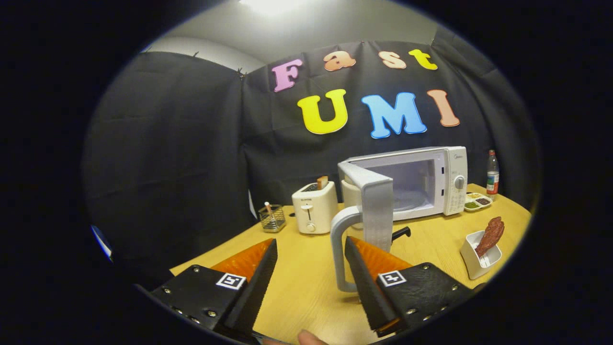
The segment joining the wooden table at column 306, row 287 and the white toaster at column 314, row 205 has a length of 28.0 cm.
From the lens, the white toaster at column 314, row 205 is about 47.7 cm away.
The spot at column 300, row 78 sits 89.4 cm from the camera.
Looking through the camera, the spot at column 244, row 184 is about 98.4 cm away.
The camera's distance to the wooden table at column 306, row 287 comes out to 25.2 cm.
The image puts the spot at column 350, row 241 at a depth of 13.1 cm.
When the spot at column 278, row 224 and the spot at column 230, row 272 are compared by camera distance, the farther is the spot at column 278, row 224.
